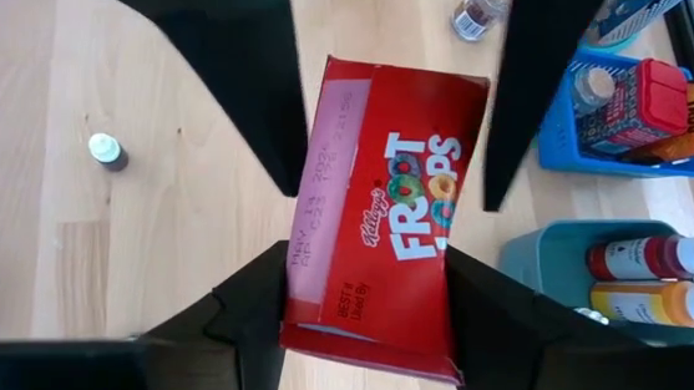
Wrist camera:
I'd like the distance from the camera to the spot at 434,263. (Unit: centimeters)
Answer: Looks like 8.5 centimeters.
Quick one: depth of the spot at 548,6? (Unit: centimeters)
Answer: The spot at 548,6 sits about 6.6 centimeters away.
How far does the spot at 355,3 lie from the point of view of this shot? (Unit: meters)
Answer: Close to 0.396 meters.
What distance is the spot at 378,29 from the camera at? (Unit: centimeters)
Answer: 39.7 centimeters.
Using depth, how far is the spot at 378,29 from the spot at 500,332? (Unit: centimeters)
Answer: Just about 37.5 centimeters.
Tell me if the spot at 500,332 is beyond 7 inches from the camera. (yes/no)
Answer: No.
